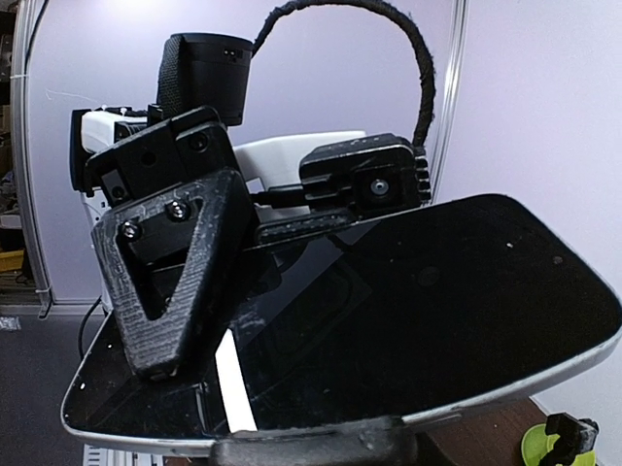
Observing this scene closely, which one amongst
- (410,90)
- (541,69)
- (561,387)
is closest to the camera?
(561,387)

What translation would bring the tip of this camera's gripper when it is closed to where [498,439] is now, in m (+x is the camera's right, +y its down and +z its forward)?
(0.334, 0.330, 0.366)

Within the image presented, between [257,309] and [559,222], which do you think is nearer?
[257,309]

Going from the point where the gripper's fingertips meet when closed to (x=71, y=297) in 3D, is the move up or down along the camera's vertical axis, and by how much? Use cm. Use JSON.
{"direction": "down", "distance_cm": 10.7}

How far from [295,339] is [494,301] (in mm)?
45

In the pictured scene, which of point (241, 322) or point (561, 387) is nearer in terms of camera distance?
point (241, 322)

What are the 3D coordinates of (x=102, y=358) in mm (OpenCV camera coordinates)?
(-63, 38, 78)

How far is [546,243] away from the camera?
72mm

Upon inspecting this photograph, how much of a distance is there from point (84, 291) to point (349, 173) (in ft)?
2.570

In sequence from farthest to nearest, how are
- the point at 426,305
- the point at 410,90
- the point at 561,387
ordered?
the point at 410,90 → the point at 561,387 → the point at 426,305

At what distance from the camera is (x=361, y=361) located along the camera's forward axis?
61 mm

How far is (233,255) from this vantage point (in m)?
0.104

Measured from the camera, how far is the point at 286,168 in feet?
0.495

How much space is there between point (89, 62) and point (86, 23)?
0.271ft

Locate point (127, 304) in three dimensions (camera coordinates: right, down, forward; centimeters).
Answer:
(-5.5, 2.2, 8.4)

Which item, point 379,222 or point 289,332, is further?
point 379,222

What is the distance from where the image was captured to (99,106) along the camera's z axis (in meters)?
0.523

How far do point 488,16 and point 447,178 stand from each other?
0.465 metres

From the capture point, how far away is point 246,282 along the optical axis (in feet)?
0.307

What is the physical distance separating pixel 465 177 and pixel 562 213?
0.295m

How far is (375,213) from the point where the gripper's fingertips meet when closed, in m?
0.081

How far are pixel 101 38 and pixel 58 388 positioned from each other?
66.0 centimetres

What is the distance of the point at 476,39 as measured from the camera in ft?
2.286

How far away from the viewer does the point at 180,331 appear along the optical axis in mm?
74

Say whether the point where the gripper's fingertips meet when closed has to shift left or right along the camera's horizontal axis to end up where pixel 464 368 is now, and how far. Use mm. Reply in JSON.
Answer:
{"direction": "right", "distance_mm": 26}

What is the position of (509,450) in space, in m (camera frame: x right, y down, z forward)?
(0.350, 0.398, 0.430)

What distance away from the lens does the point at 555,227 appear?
0.563m
